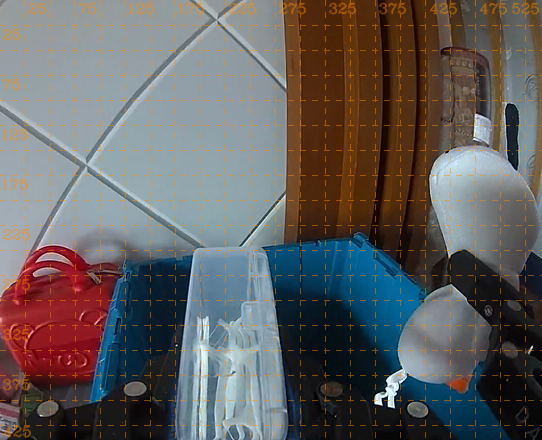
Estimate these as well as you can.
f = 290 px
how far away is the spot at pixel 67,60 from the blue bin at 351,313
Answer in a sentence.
The direct distance between the blue bin at 351,313 and the spot at pixel 67,60 works out to 720 mm.

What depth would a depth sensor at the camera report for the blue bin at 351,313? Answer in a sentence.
The distance between the lens and the blue bin at 351,313 is 493 mm.

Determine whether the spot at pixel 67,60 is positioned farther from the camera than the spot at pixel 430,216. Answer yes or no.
no

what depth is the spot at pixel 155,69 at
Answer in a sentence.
The camera sees the spot at pixel 155,69 at a depth of 502 mm.

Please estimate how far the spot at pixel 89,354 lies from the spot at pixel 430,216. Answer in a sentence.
The actual distance between the spot at pixel 89,354 and the spot at pixel 430,216 is close to 995 mm.

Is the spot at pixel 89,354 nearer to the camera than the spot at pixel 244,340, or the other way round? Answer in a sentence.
Of the spot at pixel 244,340 and the spot at pixel 89,354, the camera is closer to the spot at pixel 244,340.

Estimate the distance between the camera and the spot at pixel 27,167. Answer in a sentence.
Measured from the camera, the spot at pixel 27,167 is 428 mm away.

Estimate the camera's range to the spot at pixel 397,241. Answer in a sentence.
The spot at pixel 397,241 has a depth from the camera of 793 mm.

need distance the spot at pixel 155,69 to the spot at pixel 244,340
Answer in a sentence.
The vector from the spot at pixel 155,69 to the spot at pixel 244,340 has a length of 578 mm.

